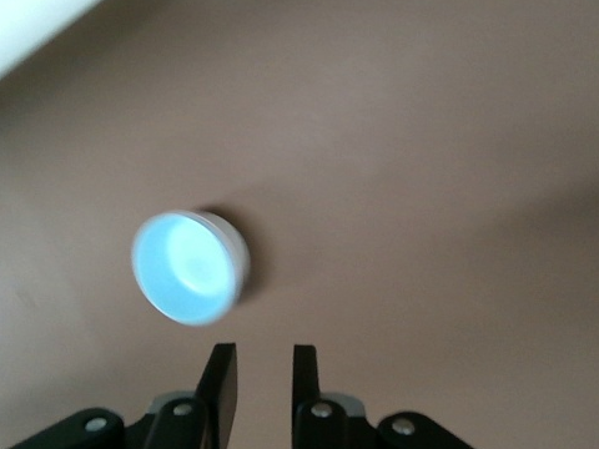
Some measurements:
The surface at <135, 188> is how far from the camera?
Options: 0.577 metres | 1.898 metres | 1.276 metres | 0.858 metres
0.577 metres
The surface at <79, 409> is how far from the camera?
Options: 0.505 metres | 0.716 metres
0.716 metres
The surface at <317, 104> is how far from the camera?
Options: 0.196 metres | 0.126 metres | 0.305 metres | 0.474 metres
0.474 metres
